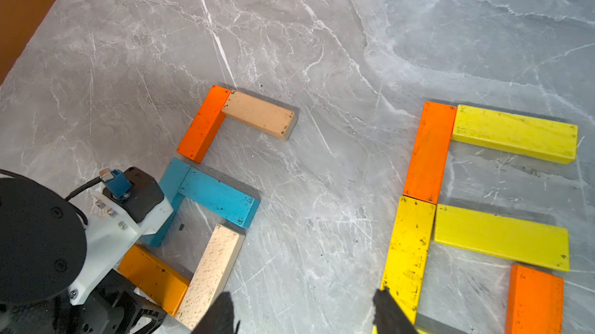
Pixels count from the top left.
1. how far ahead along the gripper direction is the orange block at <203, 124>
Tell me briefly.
24.7 cm forward.
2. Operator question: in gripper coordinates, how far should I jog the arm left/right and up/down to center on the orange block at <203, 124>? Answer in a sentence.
Move the gripper 12.3 cm left and 3.8 cm down.
